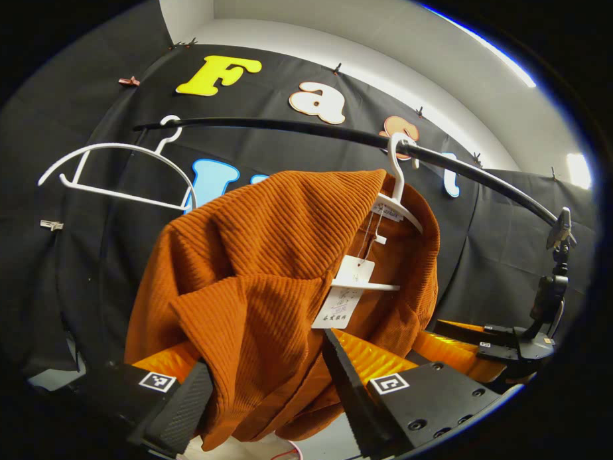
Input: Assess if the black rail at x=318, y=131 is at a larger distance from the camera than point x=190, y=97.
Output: nope
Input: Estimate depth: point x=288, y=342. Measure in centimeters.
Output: It's roughly 12.5 cm from the lens.
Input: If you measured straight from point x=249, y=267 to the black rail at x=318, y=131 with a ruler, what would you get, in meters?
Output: Straight line: 0.196 m.
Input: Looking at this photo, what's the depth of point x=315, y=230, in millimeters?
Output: Looks like 135 mm.
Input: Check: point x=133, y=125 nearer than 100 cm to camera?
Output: yep
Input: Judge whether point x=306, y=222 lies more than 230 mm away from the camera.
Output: nope
